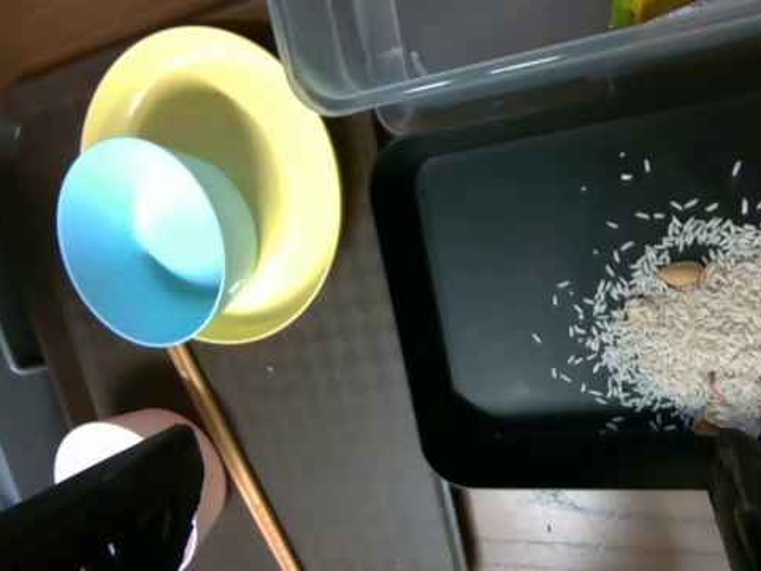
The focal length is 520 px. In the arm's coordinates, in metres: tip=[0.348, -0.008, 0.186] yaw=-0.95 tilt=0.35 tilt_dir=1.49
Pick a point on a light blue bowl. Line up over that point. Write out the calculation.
Light blue bowl: at (156, 216)
Going straight down, the gripper lands at: (546, 277)
Gap right in the picture ≈ -0.256 m
Gap up in the picture ≈ 0.026 m
Picture right, in the arm's axes = (cos(yaw), sin(yaw)) = (cos(-0.95), sin(-0.95)) = (0.582, -0.813)
Picture up, in the arm's axes = (-sin(yaw), cos(yaw)) = (0.813, 0.582)
Move = gap right × picture right + gap up × picture up = -0.256 × (0.582, -0.813) + 0.026 × (0.813, 0.582) = (-0.128, 0.223) m
Goal = tip + move = (0.348, -0.008) + (-0.128, 0.223) = (0.220, 0.215) m
Length of the move = √((-0.128)² + 0.223²) = 0.257 m
Lined up to begin with (within 0.02 m)? 0.257 ≥ 0.02, so no
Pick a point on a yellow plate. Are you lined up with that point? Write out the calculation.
Yellow plate: at (194, 94)
Going straight down, the gripper lands at: (546, 277)
Gap right in the picture ≈ -0.215 m
Gap up in the picture ≈ 0.101 m
Picture right, in the arm's axes = (cos(yaw), sin(yaw)) = (cos(-0.95), sin(-0.95)) = (0.582, -0.813)
Picture up, in the arm's axes = (-sin(yaw), cos(yaw)) = (0.813, 0.582)
Move = gap right × picture right + gap up × picture up = -0.215 × (0.582, -0.813) + 0.101 × (0.813, 0.582) = (-0.043, 0.234) m
Goal = tip + move = (0.348, -0.008) + (-0.043, 0.234) = (0.305, 0.226) m
Length of the move = √((-0.043)² + 0.234²) = 0.238 m
Lined up (within 0.02 m)? 0.238 ≥ 0.02, so no
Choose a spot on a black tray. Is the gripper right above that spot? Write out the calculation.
Black tray: at (490, 221)
Going straight down, the gripper lands at: (546, 277)
Gap right in the picture ≈ -0.032 m
Gap up in the picture ≈ 0.029 m
Picture right, in the arm's axes = (cos(yaw), sin(yaw)) = (cos(-0.95), sin(-0.95)) = (0.582, -0.813)
Picture up, in the arm's axes = (-sin(yaw), cos(yaw)) = (0.813, 0.582)
Move = gap right × picture right + gap up × picture up = -0.032 × (0.582, -0.813) + 0.029 × (0.813, 0.582) = (0.005, 0.043) m
Goal = tip + move = (0.348, -0.008) + (0.005, 0.043) = (0.353, 0.035) m
Length of the move = √(0.005² + 0.043²) = 0.043 m
Lined up (within 0.02 m)? 0.043 ≥ 0.02, so no
